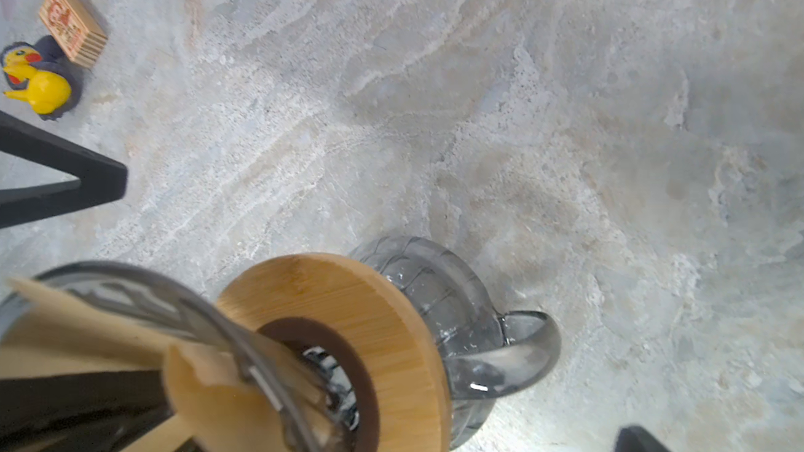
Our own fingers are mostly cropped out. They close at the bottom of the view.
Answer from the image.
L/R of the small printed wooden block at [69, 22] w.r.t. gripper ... Left
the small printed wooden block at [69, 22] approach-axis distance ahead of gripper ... 292 millimetres
